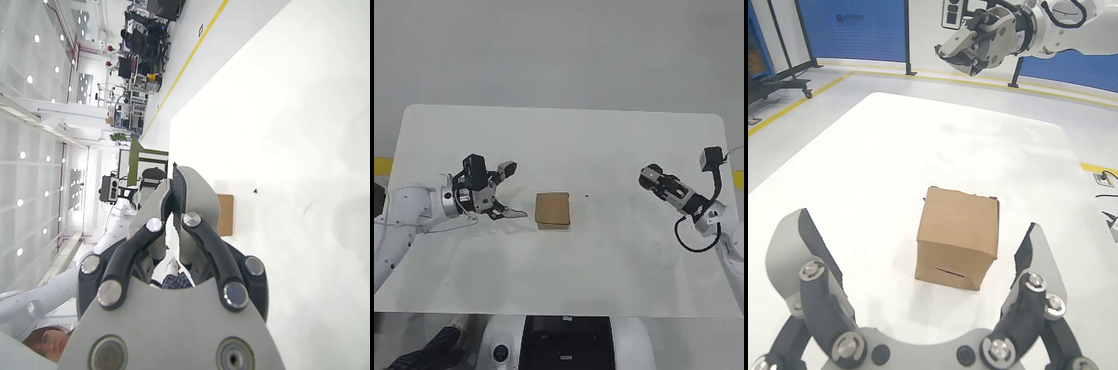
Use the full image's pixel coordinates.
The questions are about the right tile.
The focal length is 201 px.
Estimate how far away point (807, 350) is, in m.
0.182
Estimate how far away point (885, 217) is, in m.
0.305
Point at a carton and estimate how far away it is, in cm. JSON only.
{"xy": [958, 239], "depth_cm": 18.5}
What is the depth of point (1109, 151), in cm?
158.1
